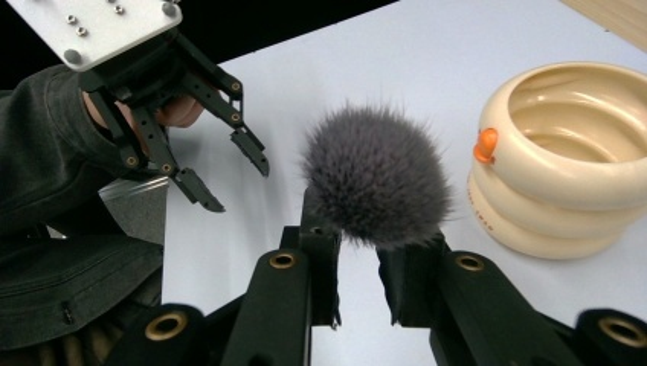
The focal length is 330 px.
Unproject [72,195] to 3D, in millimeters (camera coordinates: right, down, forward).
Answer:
(-225, 12, 296)

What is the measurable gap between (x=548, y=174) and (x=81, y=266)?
41.1cm

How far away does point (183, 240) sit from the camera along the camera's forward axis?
0.32 metres

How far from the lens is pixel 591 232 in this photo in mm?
193

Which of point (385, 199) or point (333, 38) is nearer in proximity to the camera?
point (385, 199)

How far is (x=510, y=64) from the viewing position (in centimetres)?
35.4

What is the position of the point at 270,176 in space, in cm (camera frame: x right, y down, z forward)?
(-5.4, -0.7, 34.4)

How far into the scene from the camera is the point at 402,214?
0.07 m

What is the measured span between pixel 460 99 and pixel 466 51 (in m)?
0.08

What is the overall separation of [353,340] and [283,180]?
16.5 cm

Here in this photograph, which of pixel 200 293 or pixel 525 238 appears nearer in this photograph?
pixel 525 238

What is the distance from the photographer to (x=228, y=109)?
0.24 m

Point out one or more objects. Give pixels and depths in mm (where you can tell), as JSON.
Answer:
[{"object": "cream ringed pot", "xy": [566, 160], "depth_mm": 167}, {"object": "makeup brush", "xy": [374, 183]}]

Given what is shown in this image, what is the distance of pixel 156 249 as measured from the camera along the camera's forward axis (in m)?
0.39

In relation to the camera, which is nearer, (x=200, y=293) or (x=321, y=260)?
(x=321, y=260)

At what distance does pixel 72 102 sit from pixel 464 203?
1.059 feet

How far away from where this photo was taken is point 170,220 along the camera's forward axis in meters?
0.34

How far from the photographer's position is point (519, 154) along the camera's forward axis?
18.0 cm
